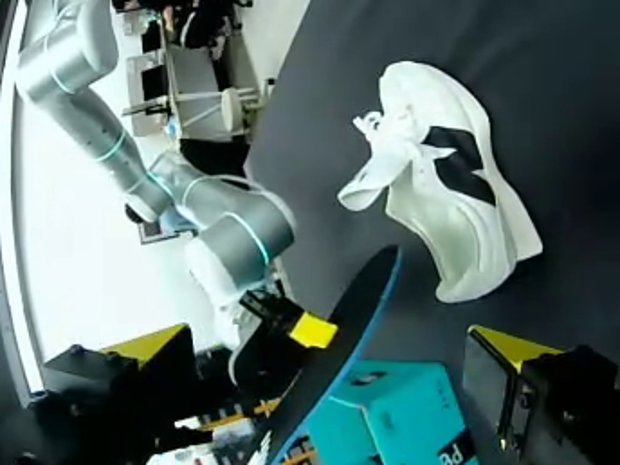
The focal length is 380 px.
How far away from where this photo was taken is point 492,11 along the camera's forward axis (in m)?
0.31

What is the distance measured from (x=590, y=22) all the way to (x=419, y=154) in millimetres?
218

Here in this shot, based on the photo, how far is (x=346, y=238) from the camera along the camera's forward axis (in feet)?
2.44

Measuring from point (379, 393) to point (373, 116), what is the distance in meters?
0.39

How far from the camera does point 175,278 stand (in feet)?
10.54

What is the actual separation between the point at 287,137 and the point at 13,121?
3767 millimetres

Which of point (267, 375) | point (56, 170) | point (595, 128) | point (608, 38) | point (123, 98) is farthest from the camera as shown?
point (123, 98)

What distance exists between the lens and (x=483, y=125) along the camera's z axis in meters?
0.37

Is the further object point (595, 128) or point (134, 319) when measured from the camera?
point (134, 319)

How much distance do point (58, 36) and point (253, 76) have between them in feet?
9.84

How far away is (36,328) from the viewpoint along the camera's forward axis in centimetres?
264.4

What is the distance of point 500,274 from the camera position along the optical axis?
1.111 ft

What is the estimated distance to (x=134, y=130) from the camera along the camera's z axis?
337.5 centimetres

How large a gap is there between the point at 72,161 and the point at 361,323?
12.341 ft

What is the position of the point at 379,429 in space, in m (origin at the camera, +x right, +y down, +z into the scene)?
(0.095, 0.288, 0.493)

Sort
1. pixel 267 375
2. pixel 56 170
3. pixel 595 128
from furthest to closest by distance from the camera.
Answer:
1. pixel 56 170
2. pixel 267 375
3. pixel 595 128

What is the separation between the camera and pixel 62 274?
2.85 m

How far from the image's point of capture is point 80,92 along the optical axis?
54.4 cm

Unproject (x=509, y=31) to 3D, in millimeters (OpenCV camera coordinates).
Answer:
(201, -199, 307)

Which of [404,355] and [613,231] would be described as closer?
[613,231]

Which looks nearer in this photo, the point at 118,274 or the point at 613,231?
the point at 613,231

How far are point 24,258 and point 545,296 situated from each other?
3706 millimetres

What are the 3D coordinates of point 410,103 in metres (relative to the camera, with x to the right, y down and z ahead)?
(0.110, -0.141, 0.393)
